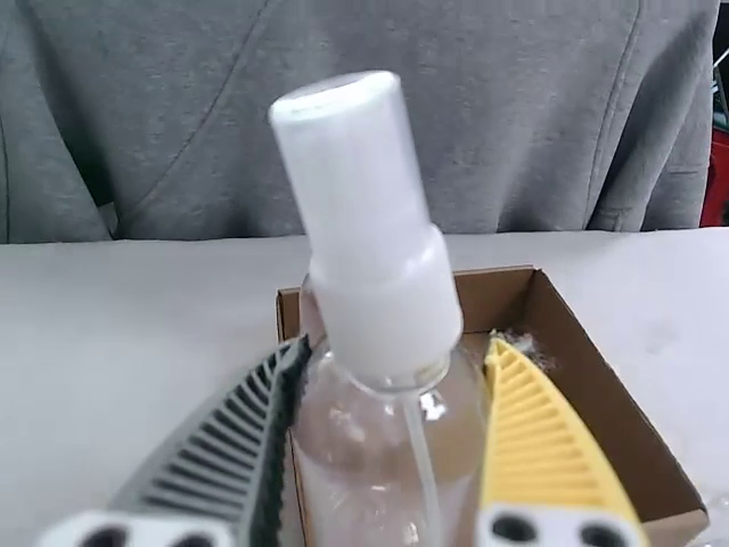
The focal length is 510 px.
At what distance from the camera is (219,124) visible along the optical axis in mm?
360

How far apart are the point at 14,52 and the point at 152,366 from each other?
0.22 meters

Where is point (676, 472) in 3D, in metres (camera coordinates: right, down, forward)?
(0.137, 0.087, 0.228)

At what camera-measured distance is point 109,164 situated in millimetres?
387

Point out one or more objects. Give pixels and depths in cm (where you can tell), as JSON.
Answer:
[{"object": "clear bottle", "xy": [382, 445]}, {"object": "grey garment", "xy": [456, 103], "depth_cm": 36.1}]

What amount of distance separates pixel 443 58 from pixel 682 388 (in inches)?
10.23

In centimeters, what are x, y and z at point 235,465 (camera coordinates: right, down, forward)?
(-2.3, 3.3, 8.9)

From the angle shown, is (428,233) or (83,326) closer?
(428,233)

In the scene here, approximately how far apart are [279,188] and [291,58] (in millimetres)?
98

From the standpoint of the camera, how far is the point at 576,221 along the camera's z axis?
44.2 cm

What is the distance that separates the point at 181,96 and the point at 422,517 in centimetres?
32.5

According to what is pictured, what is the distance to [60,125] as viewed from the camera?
376 mm

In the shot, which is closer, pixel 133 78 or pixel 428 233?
pixel 428 233

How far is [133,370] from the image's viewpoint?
12.74 inches

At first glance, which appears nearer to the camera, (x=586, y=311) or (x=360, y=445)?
(x=360, y=445)

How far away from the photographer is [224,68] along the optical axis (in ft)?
1.10

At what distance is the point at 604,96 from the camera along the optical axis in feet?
1.19

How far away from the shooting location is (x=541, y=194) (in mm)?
421
